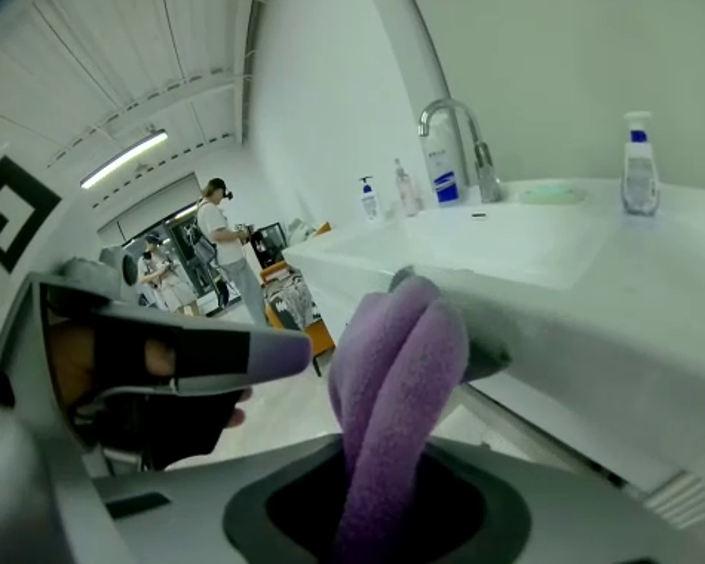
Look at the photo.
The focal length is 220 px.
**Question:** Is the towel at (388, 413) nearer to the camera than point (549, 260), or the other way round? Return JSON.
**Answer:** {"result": "towel at (388, 413)"}

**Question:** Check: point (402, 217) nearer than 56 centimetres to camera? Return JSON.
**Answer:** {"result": false}

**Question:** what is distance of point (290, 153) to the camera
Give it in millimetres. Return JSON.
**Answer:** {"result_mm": 1921}

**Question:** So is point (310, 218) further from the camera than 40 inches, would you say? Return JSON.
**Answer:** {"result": true}

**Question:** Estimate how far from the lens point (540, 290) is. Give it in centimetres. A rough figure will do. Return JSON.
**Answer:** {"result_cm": 9}

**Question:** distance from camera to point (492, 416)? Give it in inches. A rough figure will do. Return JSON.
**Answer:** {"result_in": 9}

